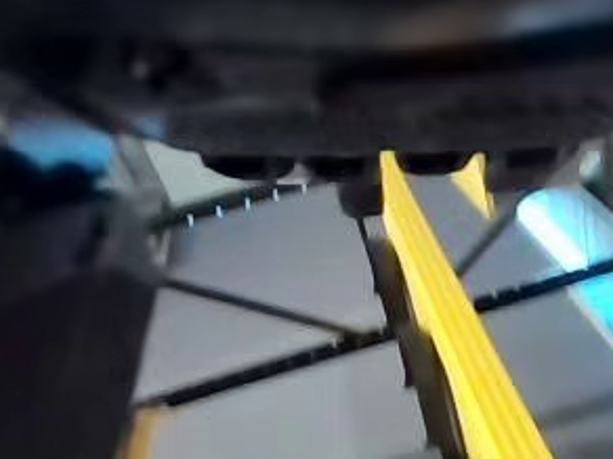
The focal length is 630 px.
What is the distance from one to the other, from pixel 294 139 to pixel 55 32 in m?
0.021

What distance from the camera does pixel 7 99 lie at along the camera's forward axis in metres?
0.052

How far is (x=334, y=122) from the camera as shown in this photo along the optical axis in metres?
0.056

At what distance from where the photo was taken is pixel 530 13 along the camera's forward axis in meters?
0.046

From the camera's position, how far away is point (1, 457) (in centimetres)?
5.2

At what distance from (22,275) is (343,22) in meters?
0.031

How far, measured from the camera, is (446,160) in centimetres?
10.4

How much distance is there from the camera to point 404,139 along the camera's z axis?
0.060 meters

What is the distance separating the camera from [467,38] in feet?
0.155

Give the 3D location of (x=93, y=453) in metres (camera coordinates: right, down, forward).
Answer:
(-0.021, 0.022, 0.062)

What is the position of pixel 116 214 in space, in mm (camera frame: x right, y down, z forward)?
(-18, -1, 60)

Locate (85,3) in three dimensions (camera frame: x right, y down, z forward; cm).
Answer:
(-1.5, -1.5, 4.7)

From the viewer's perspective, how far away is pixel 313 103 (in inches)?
2.13

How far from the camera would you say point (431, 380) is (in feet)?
2.858
